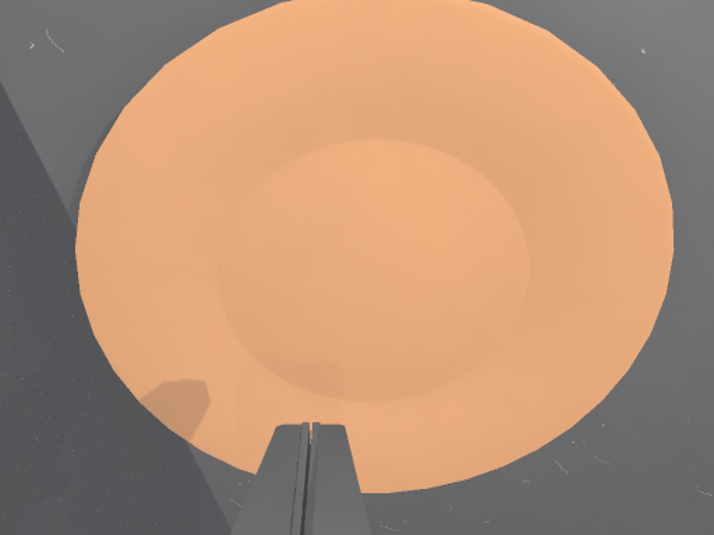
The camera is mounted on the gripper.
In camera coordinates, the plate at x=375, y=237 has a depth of 22 cm.
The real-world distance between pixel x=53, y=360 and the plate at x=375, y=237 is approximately 64 cm.
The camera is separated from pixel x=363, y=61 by 18 cm.
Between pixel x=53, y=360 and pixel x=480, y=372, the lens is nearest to pixel x=480, y=372.
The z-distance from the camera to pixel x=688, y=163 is 21 cm.
